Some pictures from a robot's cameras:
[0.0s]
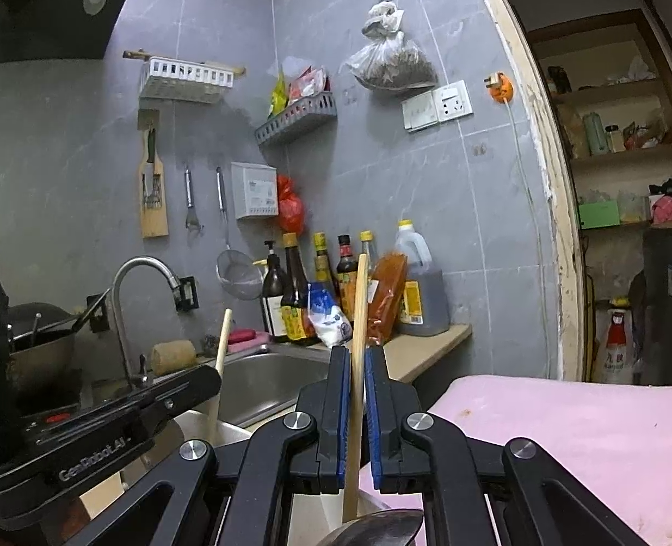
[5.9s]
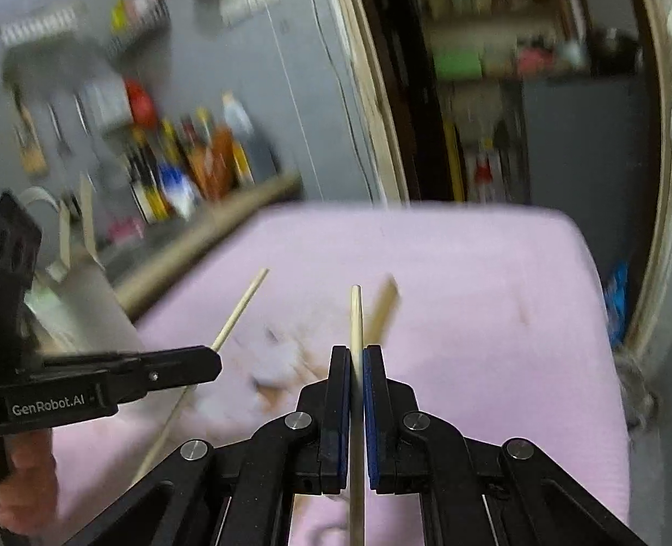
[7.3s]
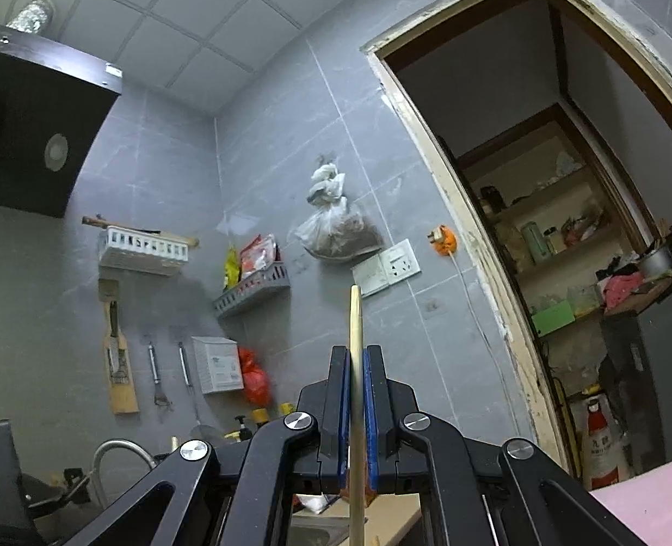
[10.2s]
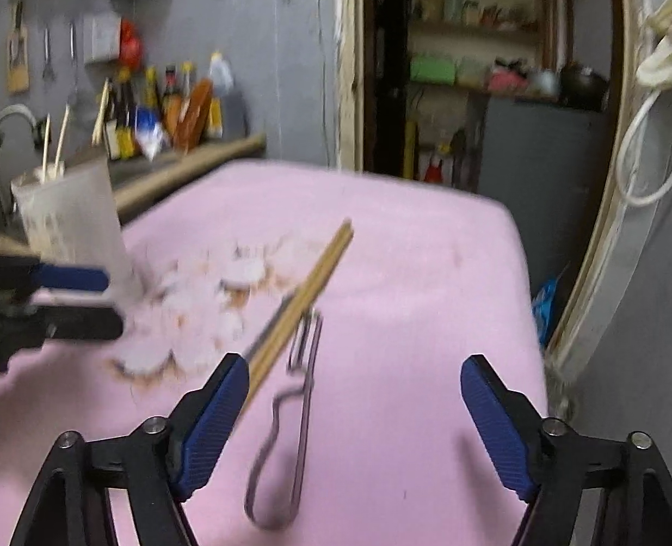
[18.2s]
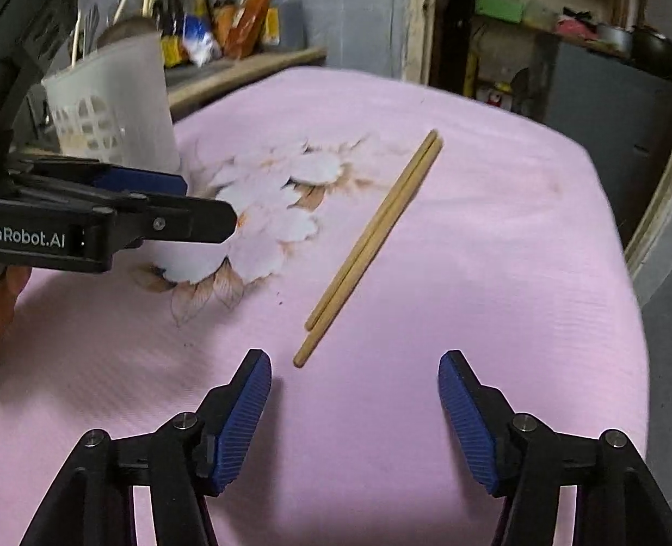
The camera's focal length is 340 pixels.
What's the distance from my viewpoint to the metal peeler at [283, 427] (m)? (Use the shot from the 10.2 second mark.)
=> The range from the camera to the metal peeler at [283, 427] is 0.166 m.
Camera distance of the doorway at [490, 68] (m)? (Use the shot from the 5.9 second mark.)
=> Along the camera's viewing axis, the doorway at [490, 68] is 1.436 m out.
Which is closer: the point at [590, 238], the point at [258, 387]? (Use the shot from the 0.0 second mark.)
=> Of the point at [590, 238] and the point at [258, 387], the one in front from the camera's view is the point at [258, 387].
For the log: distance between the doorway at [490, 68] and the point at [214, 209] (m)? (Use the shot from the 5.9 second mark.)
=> In the real scene, the doorway at [490, 68] and the point at [214, 209] are separated by 1.629 m, point to point.
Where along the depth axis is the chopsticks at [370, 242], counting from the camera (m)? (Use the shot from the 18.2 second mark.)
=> The estimated depth of the chopsticks at [370, 242] from the camera is 0.186 m.
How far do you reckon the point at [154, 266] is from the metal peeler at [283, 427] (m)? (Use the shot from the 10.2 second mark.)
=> Between the point at [154, 266] and the metal peeler at [283, 427], the distance is 0.233 m.
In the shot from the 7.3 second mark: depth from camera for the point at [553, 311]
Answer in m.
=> From where the picture was taken, the point at [553, 311] is about 1.498 m away.
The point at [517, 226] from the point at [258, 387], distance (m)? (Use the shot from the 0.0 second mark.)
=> distance from the point at [517, 226] to the point at [258, 387] is roughly 0.680 m
